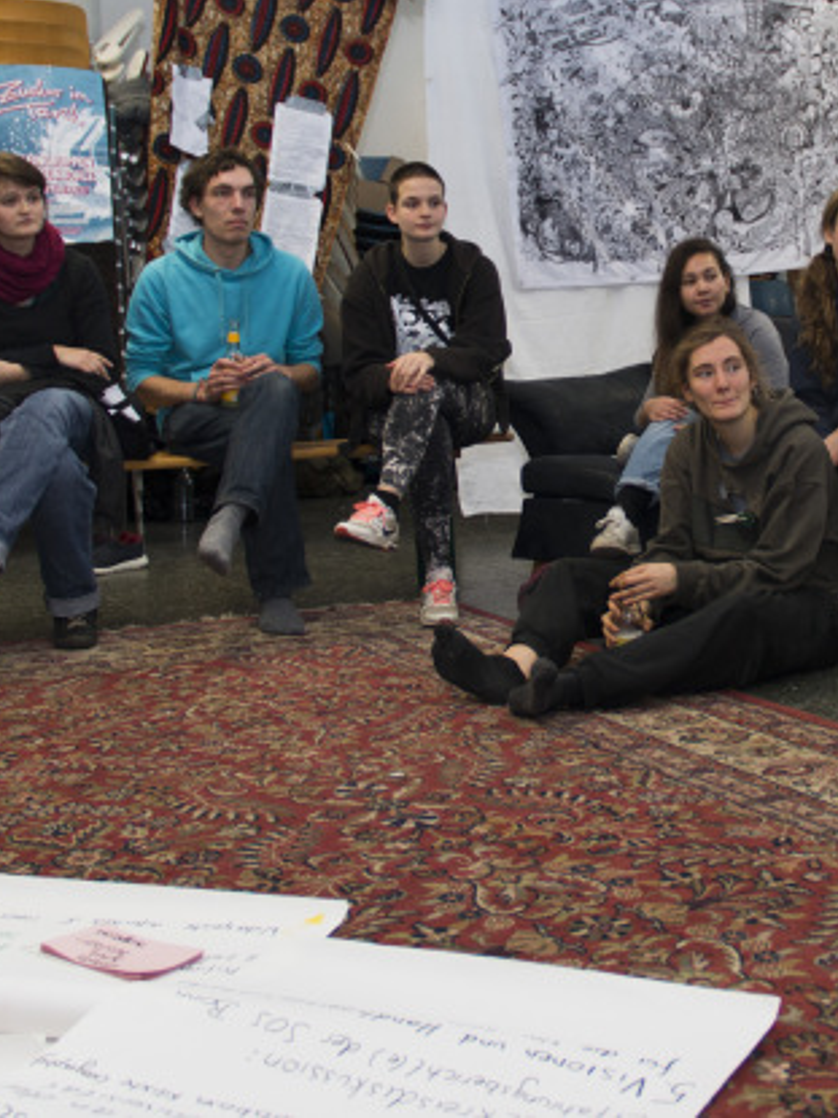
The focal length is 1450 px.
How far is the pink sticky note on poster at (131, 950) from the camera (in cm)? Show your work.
Edge pixels: (41, 945), (203, 955)
Actual span ≈ 17.1 cm
Span in the image = √((203 − 41)² + (955 − 945)²) = 162 px
Depth = focal length × actual span / span in the image = 1450 × 17.1 / 162 = 153.1 cm
